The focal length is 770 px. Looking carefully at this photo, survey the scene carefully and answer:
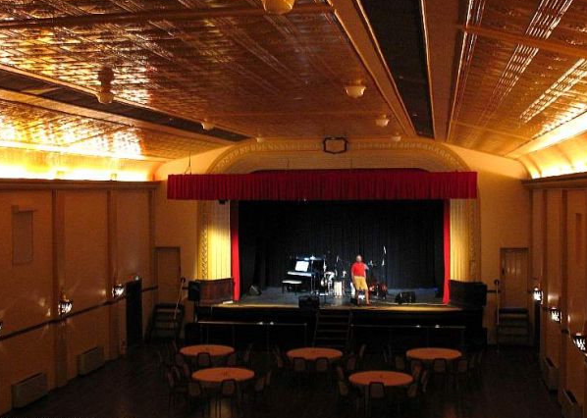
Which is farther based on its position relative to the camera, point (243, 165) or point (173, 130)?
point (243, 165)

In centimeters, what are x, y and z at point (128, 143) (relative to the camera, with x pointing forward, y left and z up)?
(1822, 389, 154)

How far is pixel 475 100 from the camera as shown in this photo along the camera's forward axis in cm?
1142

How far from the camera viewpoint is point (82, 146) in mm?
17269

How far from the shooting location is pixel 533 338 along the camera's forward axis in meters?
21.5

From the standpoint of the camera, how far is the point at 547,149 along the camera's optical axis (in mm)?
16401

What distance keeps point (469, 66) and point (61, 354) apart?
12668 millimetres

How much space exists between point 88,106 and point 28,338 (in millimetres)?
6003

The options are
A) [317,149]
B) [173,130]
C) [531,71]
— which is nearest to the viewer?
[531,71]

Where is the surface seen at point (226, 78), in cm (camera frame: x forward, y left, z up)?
(1105, 96, 188)

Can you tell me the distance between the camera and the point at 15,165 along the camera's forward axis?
622 inches

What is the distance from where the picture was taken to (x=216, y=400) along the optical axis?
53.1ft

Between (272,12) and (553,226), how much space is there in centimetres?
1229

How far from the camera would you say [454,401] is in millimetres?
15950

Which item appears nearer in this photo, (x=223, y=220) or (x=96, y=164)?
(x=96, y=164)

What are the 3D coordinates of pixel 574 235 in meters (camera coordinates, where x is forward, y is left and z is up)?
(14.28, -5.24, -0.50)

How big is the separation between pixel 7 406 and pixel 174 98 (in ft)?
23.9

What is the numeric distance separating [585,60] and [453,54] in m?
1.37

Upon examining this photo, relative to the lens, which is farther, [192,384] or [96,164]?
[96,164]

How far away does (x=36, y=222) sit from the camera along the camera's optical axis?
16.8 meters

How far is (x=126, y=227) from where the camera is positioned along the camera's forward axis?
71.3 feet

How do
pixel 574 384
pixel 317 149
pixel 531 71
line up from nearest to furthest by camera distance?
pixel 531 71, pixel 574 384, pixel 317 149

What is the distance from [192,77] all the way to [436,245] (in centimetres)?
1598
